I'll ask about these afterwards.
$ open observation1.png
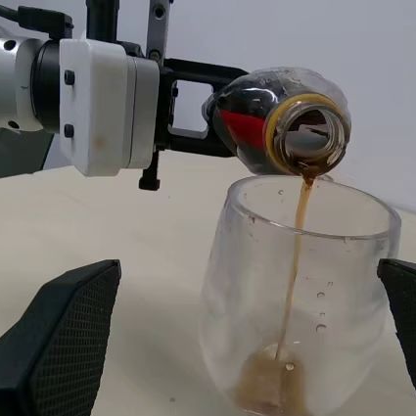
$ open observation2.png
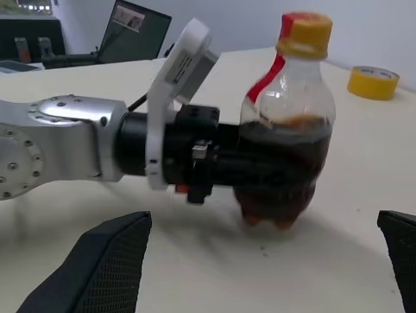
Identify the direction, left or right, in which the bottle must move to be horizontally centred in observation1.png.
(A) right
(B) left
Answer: (B) left
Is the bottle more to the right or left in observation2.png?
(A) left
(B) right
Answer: (B) right
